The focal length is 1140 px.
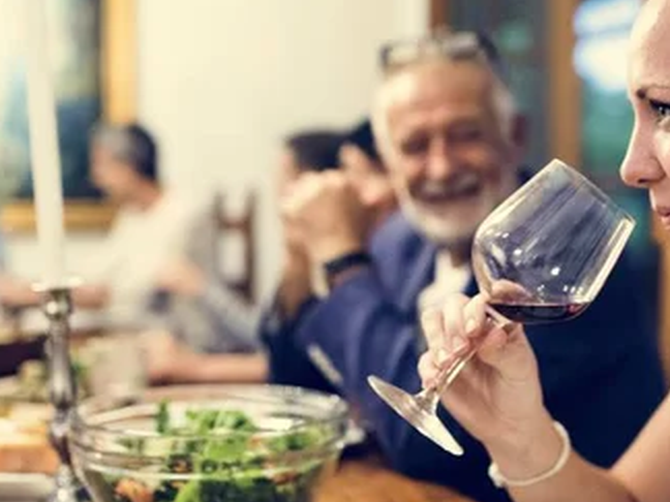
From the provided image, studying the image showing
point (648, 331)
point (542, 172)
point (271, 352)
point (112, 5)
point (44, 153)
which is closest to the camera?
point (542, 172)

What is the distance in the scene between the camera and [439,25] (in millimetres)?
5491

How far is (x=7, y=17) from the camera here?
196 inches

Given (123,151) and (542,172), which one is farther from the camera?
(123,151)

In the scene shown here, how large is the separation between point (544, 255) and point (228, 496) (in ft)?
1.24

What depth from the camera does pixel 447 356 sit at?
107 cm

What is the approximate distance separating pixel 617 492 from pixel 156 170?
355cm

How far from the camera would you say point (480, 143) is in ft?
6.58

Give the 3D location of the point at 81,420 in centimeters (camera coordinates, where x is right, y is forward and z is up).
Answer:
(-27, 120, -18)

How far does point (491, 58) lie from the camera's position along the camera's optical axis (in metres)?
2.01

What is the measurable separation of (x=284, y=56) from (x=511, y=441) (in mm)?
4459

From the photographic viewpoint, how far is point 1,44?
195 inches

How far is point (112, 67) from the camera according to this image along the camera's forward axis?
16.9 ft

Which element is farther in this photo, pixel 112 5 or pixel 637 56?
pixel 112 5

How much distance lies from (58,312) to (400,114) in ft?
3.07

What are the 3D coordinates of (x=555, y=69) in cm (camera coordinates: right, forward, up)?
(87, 450, 72)

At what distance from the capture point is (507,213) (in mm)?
1002

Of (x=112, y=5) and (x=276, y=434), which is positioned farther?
(x=112, y=5)

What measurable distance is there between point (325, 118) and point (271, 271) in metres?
0.79

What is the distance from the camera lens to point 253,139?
5.45 metres

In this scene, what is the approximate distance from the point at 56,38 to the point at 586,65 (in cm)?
232

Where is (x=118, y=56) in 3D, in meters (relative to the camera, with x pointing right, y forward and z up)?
(-0.98, 5.15, 0.88)

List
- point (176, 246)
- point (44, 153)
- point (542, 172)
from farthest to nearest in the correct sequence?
point (176, 246)
point (44, 153)
point (542, 172)
